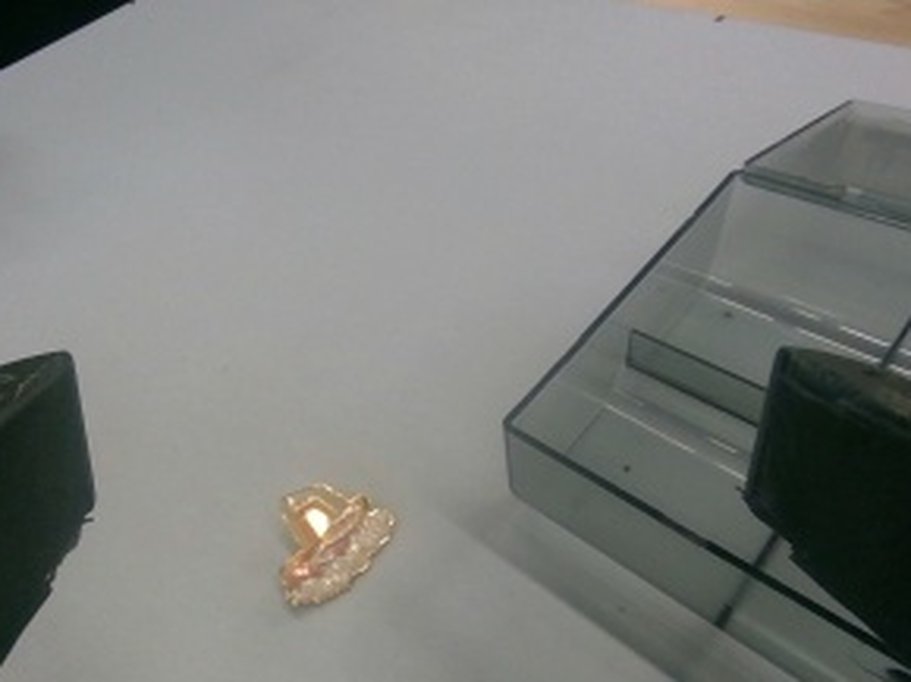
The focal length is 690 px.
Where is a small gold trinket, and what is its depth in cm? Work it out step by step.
Position in the image: (334, 545)
Edge pixels: (335, 594), (340, 490)
Span in the image = √((340 - 335)² + (594 - 490)²) = 104 px
Physical span ≈ 2.9 cm
Distance from the camera = focal length · physical span / span in the image = 690 · 2.9 / 104 = 19.2 cm
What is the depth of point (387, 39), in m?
0.40
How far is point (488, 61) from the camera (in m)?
0.36
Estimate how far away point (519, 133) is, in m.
0.31
